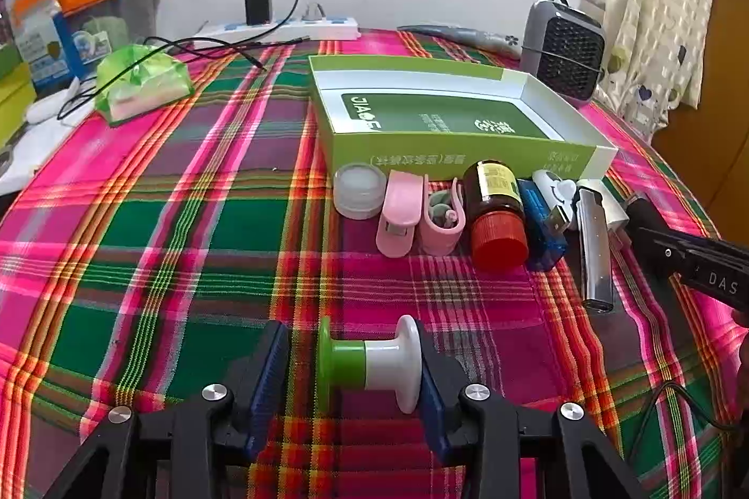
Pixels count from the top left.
### If I tell someone to run a cable straight from the camera to one object, which needs more cable, the pink clip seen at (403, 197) or the green-capped spool?
the pink clip

### If the green-capped spool and the pink clip were lined up directly in front of the lens without changing how far each is from it, which would stay fully visible, the green-capped spool or the pink clip?
the green-capped spool

